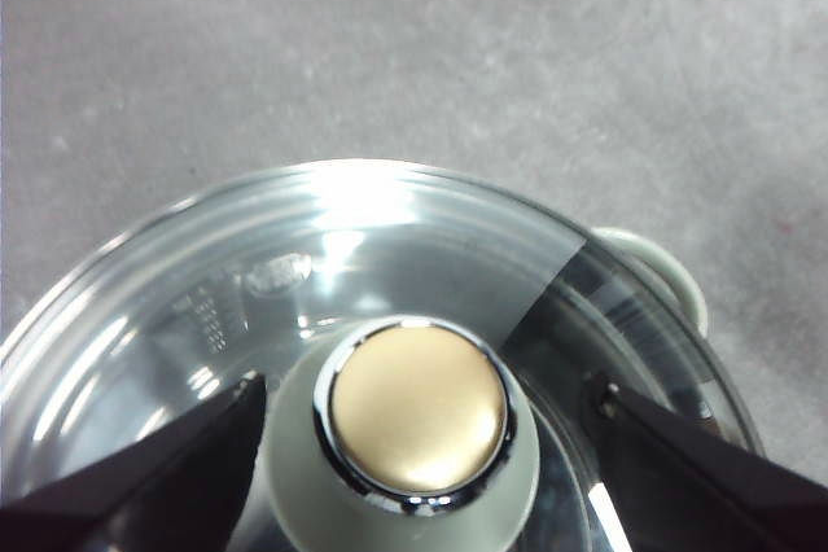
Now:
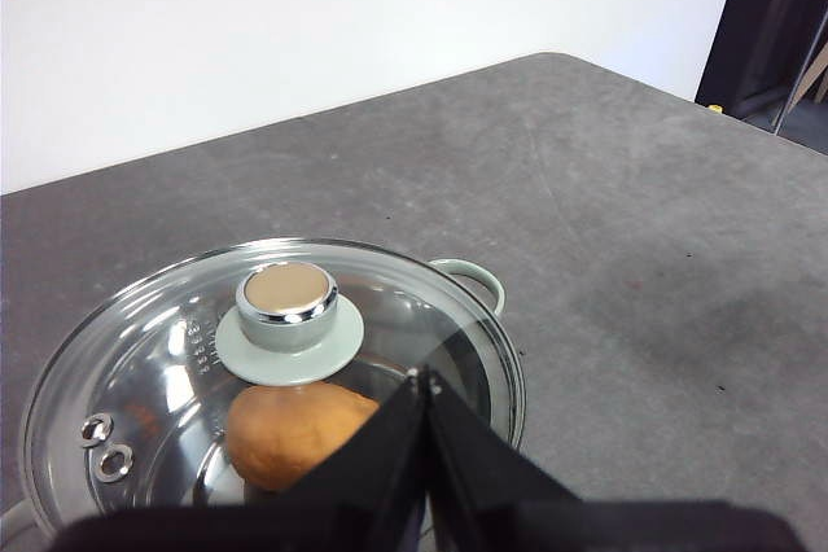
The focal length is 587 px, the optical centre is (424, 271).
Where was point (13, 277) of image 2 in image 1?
out of view
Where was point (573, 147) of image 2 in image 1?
out of view
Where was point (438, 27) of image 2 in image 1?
out of view
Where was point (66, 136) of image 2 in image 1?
out of view
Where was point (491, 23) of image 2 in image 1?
out of view
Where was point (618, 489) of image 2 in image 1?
hidden
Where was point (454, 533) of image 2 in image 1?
on the gripper
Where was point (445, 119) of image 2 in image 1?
out of view
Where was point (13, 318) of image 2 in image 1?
out of view
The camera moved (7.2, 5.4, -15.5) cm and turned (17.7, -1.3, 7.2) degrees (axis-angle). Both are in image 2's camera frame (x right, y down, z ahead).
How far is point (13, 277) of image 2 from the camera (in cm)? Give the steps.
Same point in image 1: out of view, so can't triangulate
Depth: about 56.4 cm
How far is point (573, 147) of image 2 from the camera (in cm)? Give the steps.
Same point in image 1: out of view, so can't triangulate
Depth: about 80.8 cm
